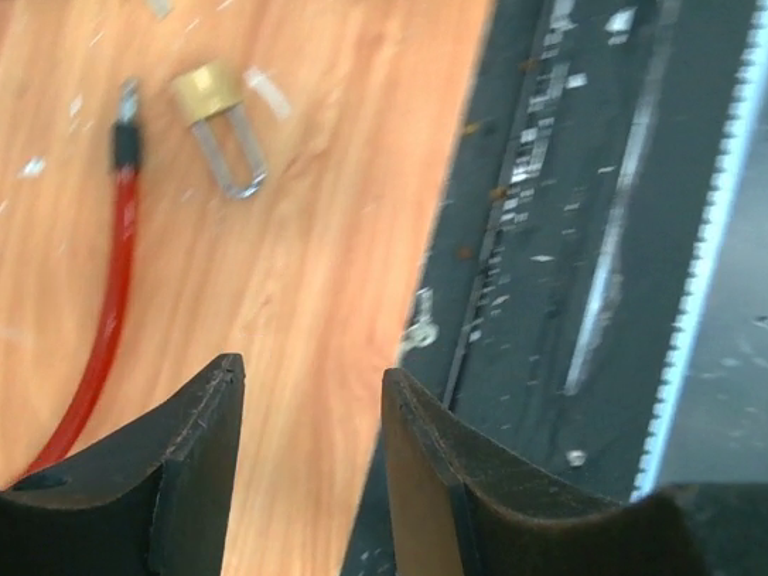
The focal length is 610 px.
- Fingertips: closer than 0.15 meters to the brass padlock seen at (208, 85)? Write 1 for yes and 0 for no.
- 0
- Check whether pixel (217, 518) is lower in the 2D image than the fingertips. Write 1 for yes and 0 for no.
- 1
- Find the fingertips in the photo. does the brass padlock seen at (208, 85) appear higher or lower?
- higher
